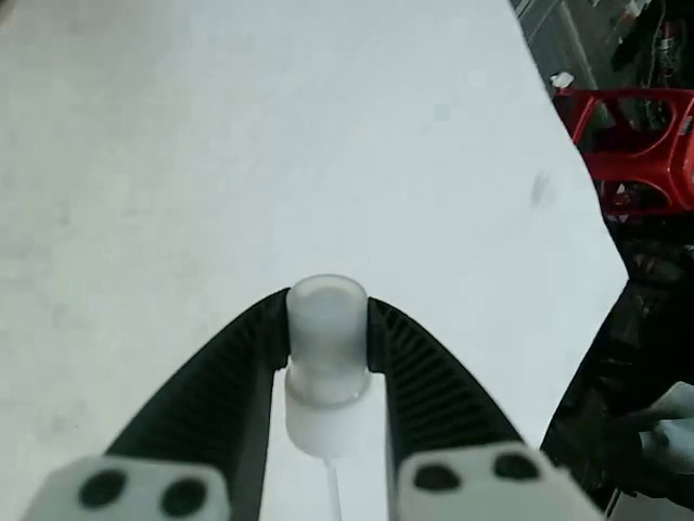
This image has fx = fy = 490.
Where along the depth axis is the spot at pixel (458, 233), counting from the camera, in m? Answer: 0.386 meters or so.
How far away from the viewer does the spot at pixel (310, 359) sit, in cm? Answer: That's 13.2 centimeters.
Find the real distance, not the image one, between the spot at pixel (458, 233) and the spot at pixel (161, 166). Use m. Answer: 0.225 meters or so.
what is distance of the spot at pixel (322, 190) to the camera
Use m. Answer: Estimated at 0.313 meters.
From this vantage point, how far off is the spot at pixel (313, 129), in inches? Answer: Its depth is about 12.0 inches.
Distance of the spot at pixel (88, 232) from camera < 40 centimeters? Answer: yes
